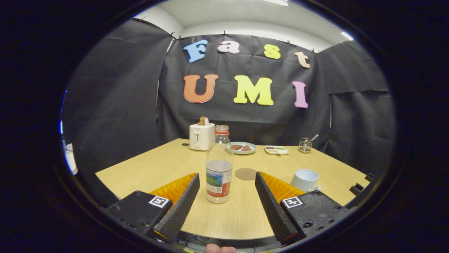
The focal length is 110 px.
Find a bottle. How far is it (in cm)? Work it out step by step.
Position in the image: (219, 157)
Opposite edges: (205, 163), (232, 164)
Size in pixels = √((232 − 205)² + (164 − 163)²) = 27 px
Actual size ≈ 5.3 cm
Distance from the camera = focal length × actual size / size in pixels = 110 × 5.3 / 27 = 21.6 cm
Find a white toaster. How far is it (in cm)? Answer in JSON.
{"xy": [201, 133], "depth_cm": 65.4}
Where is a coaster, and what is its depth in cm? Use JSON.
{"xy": [245, 173], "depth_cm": 42.5}
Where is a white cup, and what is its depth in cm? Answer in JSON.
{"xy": [304, 179], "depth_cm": 20.3}
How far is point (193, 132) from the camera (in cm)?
65.1
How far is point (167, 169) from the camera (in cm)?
38.4
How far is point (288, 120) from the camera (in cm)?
91.3
